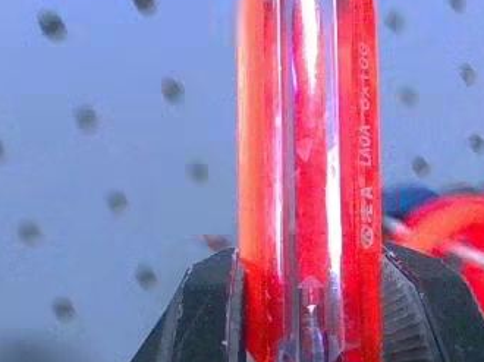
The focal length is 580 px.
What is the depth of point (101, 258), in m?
0.17
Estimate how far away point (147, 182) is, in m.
0.17
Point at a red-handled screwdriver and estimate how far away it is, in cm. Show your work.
Location: (308, 213)
Endpoints: (240, 244), (380, 239)
Size in the image = sqrt((380 - 240)**2 + (244 - 239)**2) = 140 px
Actual size ~ 2.3 cm
Distance = focal length * actual size / size in the image = 580 * 2.3 / 140 = 9.5 cm
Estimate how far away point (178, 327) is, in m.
0.08
